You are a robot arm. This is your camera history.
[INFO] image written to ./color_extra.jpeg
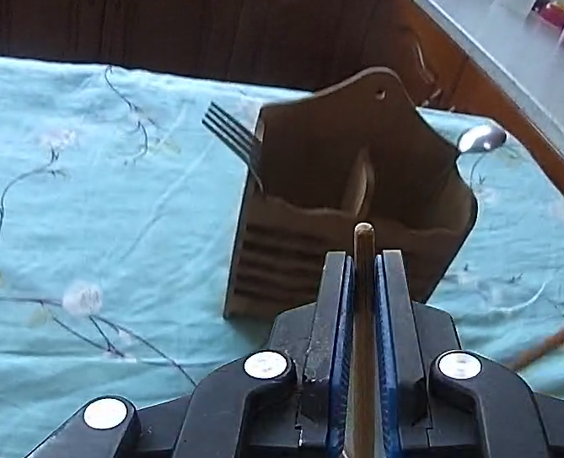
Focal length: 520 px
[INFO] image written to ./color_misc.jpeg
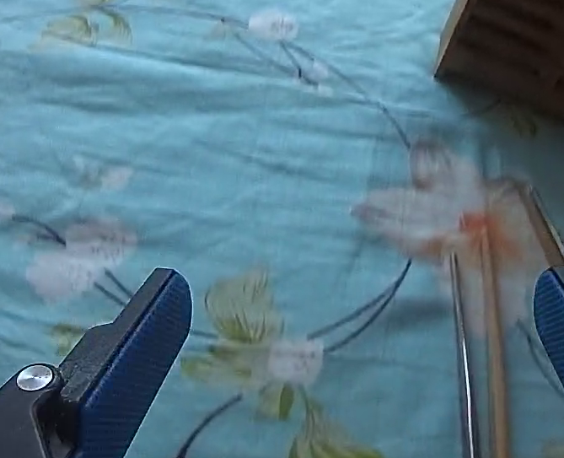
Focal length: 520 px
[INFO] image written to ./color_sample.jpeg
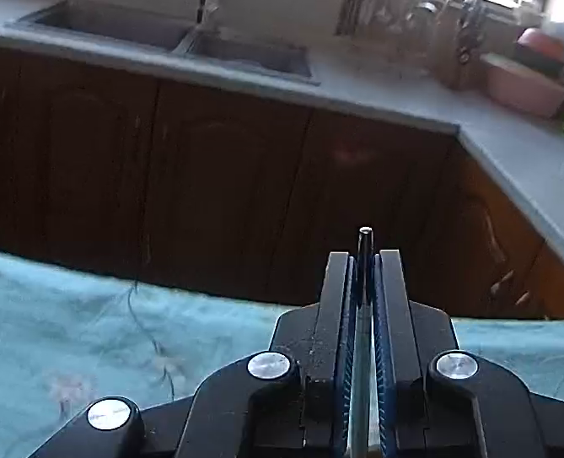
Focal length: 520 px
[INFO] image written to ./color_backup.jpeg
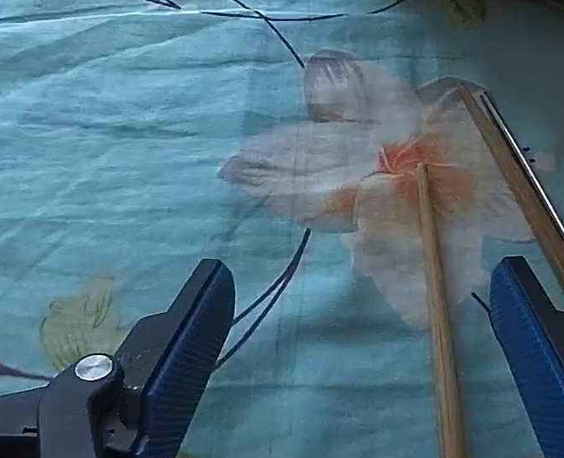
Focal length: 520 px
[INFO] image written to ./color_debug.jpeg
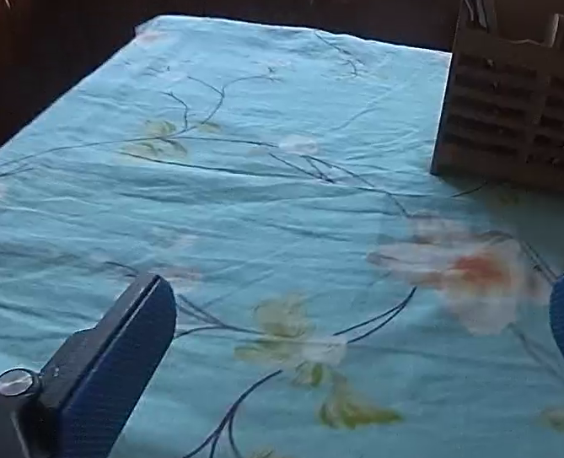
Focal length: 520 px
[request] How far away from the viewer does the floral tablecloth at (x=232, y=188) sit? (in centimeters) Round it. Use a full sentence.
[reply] In this image, the depth of the floral tablecloth at (x=232, y=188) is roughly 34 centimetres.
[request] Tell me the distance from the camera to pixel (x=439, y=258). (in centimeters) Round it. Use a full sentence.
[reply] The distance from the camera to pixel (x=439, y=258) is 30 centimetres.
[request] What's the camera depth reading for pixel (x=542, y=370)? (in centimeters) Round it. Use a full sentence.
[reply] The camera is separated from pixel (x=542, y=370) by 23 centimetres.
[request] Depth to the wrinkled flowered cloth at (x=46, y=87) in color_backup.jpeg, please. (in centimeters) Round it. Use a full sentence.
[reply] Looking through the camera, the wrinkled flowered cloth at (x=46, y=87) in color_backup.jpeg is about 17 centimetres away.
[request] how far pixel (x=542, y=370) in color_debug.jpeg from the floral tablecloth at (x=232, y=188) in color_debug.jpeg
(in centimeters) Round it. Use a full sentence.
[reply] As the crow flies, pixel (x=542, y=370) in color_debug.jpeg to the floral tablecloth at (x=232, y=188) in color_debug.jpeg is 22 centimetres.
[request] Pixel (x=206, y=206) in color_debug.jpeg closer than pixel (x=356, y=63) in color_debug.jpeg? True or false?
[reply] true
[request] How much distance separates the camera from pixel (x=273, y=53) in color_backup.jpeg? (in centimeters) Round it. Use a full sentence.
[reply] The range from the camera to pixel (x=273, y=53) in color_backup.jpeg is 19 centimetres.
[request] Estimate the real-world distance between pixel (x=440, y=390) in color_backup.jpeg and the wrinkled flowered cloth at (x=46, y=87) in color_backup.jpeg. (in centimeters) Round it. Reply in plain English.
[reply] Straight-line distance, pixel (x=440, y=390) in color_backup.jpeg to the wrinkled flowered cloth at (x=46, y=87) in color_backup.jpeg: 17 centimetres.
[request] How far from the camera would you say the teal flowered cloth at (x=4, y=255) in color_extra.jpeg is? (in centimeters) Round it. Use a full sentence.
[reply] As far as I can tell, the teal flowered cloth at (x=4, y=255) in color_extra.jpeg is 36 centimetres from the camera.
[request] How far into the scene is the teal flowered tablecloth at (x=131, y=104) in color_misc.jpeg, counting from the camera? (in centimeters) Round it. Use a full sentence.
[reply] The teal flowered tablecloth at (x=131, y=104) in color_misc.jpeg is at a depth of 23 centimetres.
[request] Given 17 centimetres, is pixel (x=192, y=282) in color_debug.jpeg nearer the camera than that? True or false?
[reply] false
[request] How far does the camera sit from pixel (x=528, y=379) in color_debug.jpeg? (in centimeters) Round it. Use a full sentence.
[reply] Measured from the camera, pixel (x=528, y=379) in color_debug.jpeg is 22 centimetres away.
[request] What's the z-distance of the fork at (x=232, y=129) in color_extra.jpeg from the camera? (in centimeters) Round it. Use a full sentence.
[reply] The range from the camera to the fork at (x=232, y=129) in color_extra.jpeg is 28 centimetres.
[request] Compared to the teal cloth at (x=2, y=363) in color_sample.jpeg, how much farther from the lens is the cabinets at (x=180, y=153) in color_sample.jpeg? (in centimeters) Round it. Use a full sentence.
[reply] The offset in depth of the cabinets at (x=180, y=153) in color_sample.jpeg relative to the teal cloth at (x=2, y=363) in color_sample.jpeg is 79 centimetres.
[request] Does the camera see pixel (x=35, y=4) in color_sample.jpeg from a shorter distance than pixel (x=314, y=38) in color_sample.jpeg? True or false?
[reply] true
